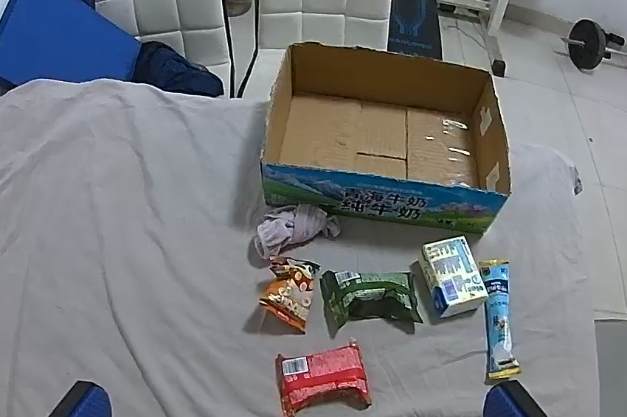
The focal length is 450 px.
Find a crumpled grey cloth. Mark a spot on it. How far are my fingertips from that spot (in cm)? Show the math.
Where the fingertips would meet: pixel (298, 364), depth ≈ 13.1 cm
Crumpled grey cloth: pixel (293, 226), depth ≈ 60.7 cm
Ahead = object depth - fingertip depth = 60.7 - 13.1 = 47.6 cm
Right of the fingertips ≈ -0.7 cm
Down from the fingertips ≈ -6.3 cm
Straight-line distance = sqrt(ahead^2 + right^2 + down^2) = sqrt(47.6^2 + (-0.7)^2 + (-6.3)^2) = 48.0 cm
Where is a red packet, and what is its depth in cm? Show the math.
Position in the image: (323, 377)
Edges: (278, 389), (366, 373)
Span in the image = sqrt((366 - 278)^2 + (389 - 373)^2) = 89 px
Real span ≈ 10.5 cm
Depth = focal length * real span / span in the image = 450 * 10.5 / 89 = 53.1 cm
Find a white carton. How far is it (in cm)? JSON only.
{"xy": [452, 278], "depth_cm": 55.7}
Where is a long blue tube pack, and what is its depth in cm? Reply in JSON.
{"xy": [500, 322], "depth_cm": 55.1}
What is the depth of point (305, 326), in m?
0.566
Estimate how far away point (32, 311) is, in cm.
56.2
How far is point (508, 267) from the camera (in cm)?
59.5
